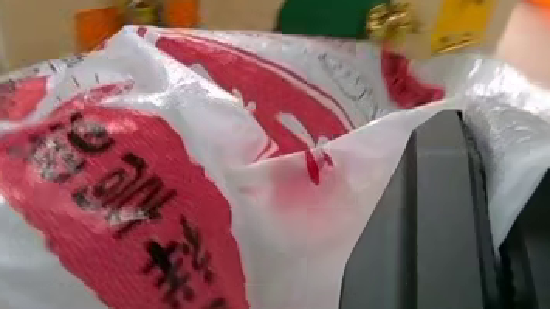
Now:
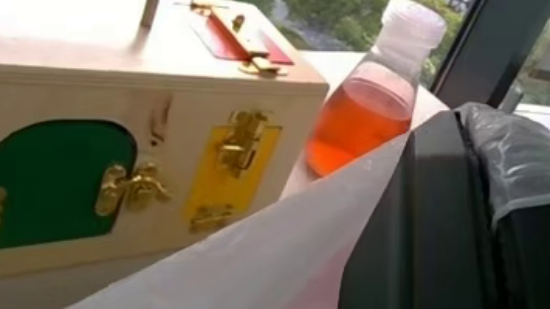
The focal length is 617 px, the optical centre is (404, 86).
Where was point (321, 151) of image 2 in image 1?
out of view
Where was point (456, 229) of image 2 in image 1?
on the gripper
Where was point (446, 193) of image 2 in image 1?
on the gripper
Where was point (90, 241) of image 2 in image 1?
hidden
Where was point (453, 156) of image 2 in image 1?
on the gripper
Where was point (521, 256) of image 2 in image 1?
on the gripper
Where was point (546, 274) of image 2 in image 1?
on the gripper
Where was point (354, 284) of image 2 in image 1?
on the gripper
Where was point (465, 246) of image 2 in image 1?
on the gripper
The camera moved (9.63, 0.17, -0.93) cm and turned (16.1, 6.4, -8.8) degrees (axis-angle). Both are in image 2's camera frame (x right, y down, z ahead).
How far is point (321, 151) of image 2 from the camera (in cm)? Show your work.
Same point in image 1: out of view, so can't triangulate
Depth by eye ≈ 48.1 cm
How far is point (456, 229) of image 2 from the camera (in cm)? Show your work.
Same point in image 1: it moves with the camera, so can't triangulate
Depth by eye ≈ 6.6 cm
